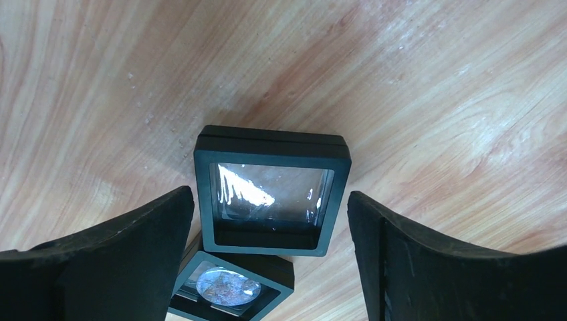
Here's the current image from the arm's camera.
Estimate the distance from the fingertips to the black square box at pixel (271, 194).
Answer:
0.1 centimeters
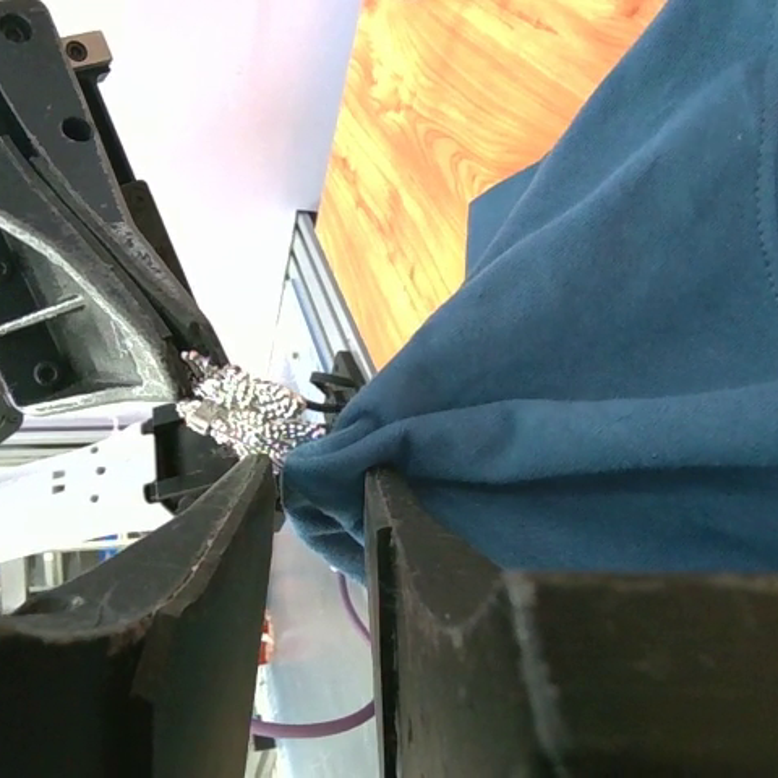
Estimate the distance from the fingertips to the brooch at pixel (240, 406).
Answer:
2.4 centimeters
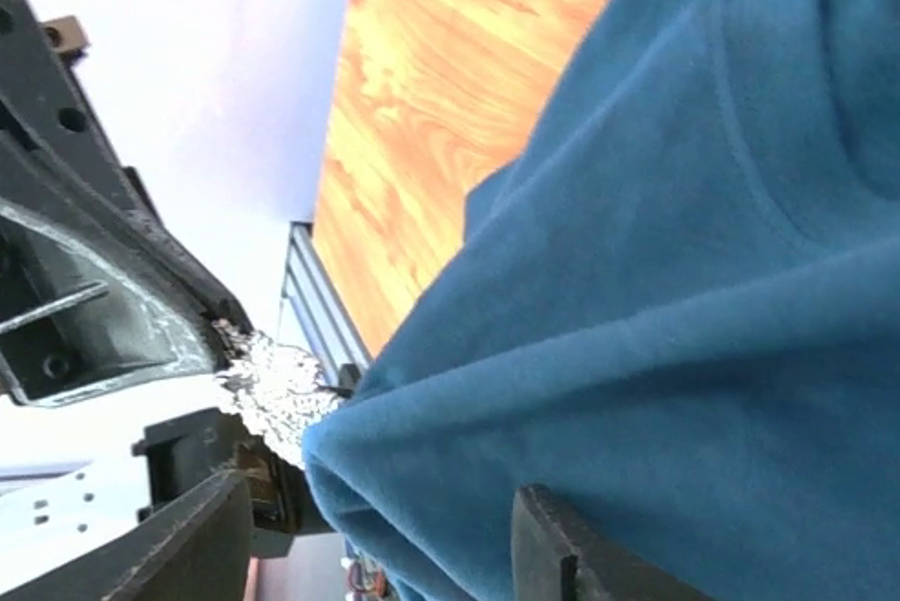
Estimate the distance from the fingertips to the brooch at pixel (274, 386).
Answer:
3.3 centimeters
